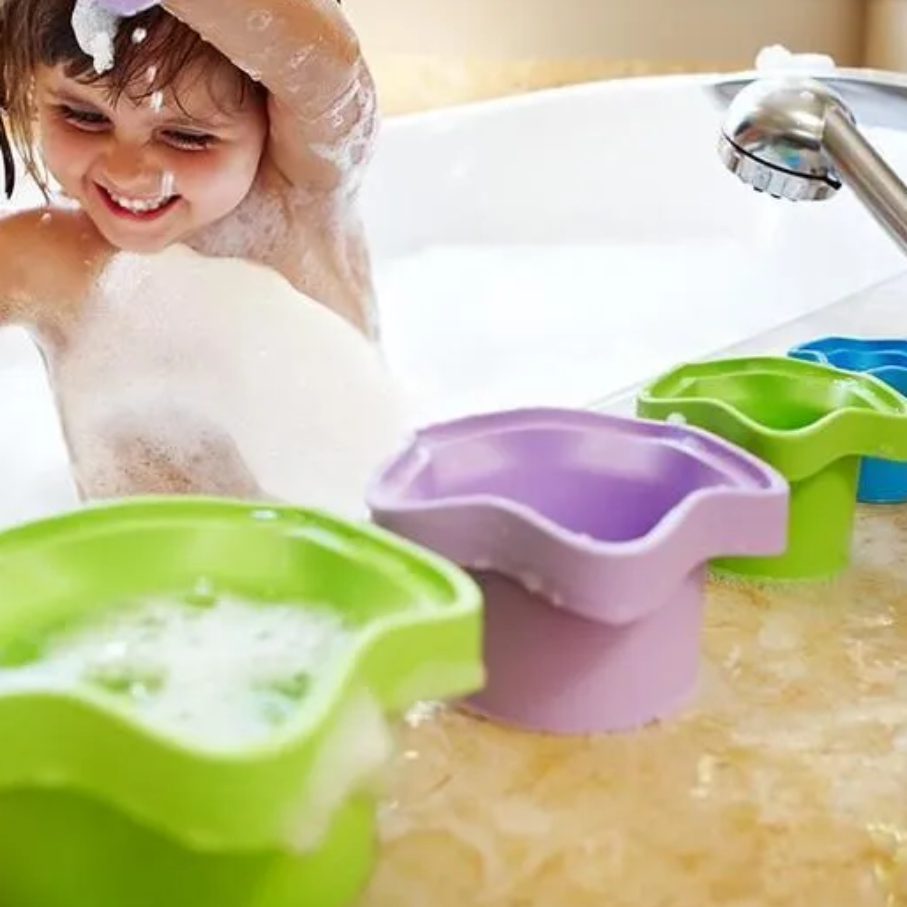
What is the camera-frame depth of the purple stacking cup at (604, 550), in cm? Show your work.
Edge pixels: (369, 510), (789, 510)
Physical size parallel to the image plane ≈ 13.7 cm
Apparent size = 789 - 369 = 420 px
Focal length ≈ 1460 px
Distance from the camera = focal length · physical size / apparent size = 1460 · 13.7 / 420 = 47.6 cm
